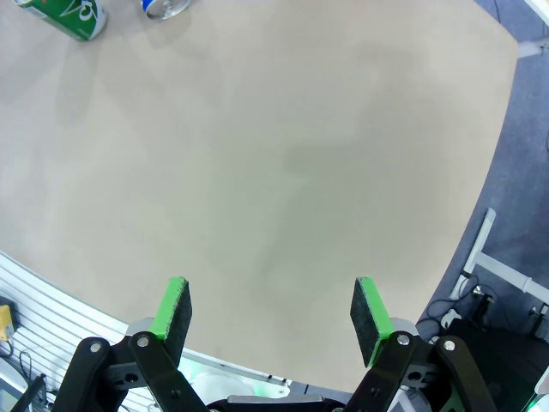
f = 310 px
1. is the spot at pixel (105, 33) nearer to camera compared to the spot at pixel (228, 355)
Yes
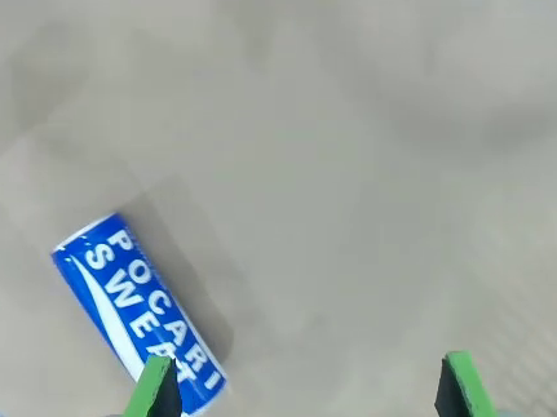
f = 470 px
2. is the spot at pixel (275, 350) nearer to camera compared to the spot at pixel (131, 320)
No
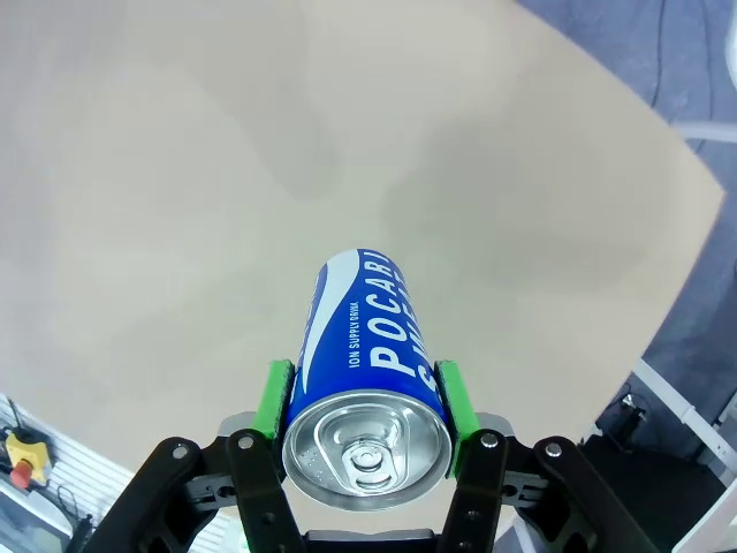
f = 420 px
3. is the spot at pixel (293, 434) nearer to camera compared to the spot at pixel (228, 413)
Yes
